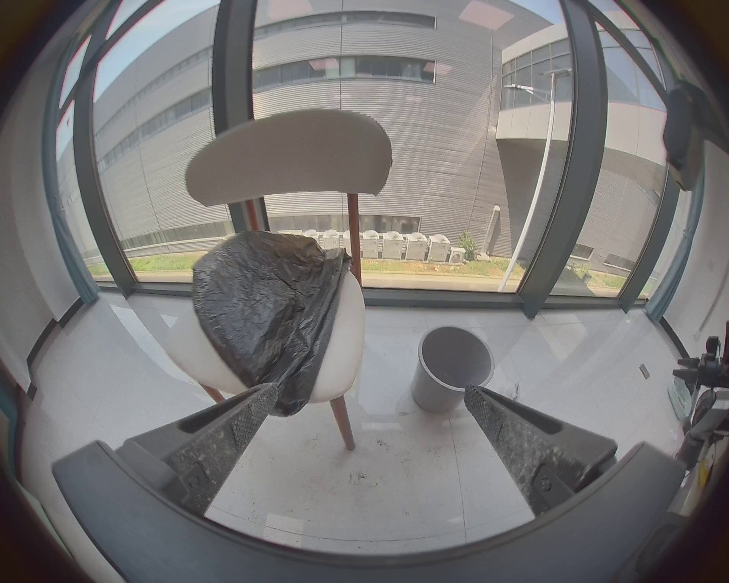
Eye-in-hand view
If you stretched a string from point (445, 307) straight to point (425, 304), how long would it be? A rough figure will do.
117 millimetres

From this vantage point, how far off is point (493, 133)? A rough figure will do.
566 millimetres

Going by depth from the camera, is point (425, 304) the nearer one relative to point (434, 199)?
No

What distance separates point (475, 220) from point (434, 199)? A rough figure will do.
227 millimetres

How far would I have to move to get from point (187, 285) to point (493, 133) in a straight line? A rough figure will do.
1851 millimetres

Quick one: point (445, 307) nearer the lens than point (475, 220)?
No

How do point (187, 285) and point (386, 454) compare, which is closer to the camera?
Point (386, 454)

